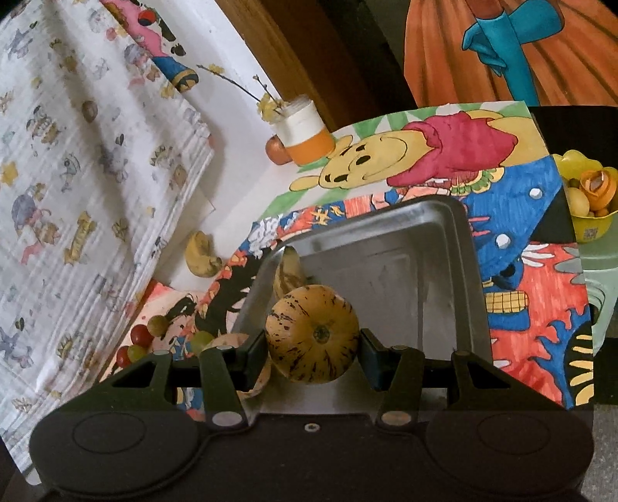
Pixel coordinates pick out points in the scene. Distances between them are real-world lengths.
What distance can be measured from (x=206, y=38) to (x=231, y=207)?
14.43 inches

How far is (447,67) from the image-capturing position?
0.468m

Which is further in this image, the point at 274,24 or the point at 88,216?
the point at 274,24

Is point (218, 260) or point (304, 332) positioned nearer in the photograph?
point (304, 332)

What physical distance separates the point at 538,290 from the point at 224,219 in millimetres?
461

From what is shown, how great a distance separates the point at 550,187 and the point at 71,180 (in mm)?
509

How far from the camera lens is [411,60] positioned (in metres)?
0.496

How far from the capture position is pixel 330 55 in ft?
1.583

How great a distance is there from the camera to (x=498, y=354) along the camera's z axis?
13.3 centimetres

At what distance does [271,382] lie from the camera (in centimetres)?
20.0

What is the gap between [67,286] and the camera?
27.4 cm

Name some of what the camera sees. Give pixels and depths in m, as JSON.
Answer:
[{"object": "tray", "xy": [444, 216], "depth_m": 0.209}]

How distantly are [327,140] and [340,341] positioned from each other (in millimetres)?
400

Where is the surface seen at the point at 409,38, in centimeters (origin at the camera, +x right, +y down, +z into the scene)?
(21.0, -49.0, 45.2)

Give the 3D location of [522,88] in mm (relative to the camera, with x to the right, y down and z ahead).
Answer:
(449, -380, 403)

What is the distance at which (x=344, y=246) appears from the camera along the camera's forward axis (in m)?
0.264

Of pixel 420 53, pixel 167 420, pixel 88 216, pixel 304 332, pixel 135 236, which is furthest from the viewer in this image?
pixel 420 53

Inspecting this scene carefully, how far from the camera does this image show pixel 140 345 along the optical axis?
31.6 cm
